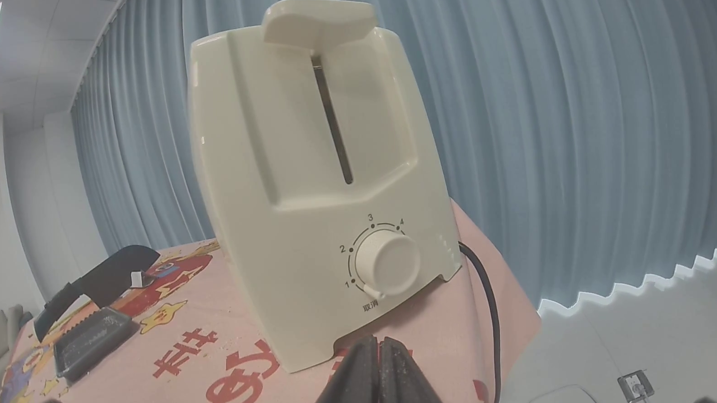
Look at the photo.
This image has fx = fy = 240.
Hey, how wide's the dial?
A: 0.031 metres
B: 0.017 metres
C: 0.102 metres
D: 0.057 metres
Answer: A: 0.031 metres
